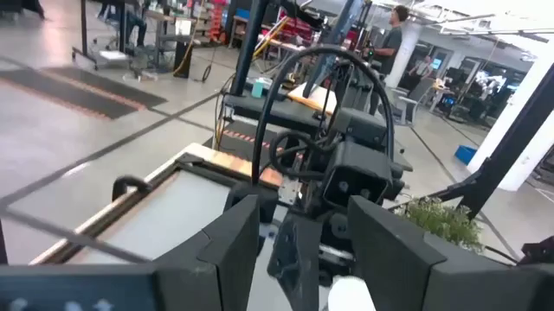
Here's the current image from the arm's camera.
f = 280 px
point 531,209 distance to camera (m): 3.29
point 204,109–point 288,281 distance (m): 3.33
measured depth of point 288,281 (m): 0.20
point 418,24 / point 35,138 distance (m): 4.95
range delta point 508,20 minus point 35,138 (m): 1.80
point 204,109 depth (m): 3.33
point 418,24 depth value (m): 4.31
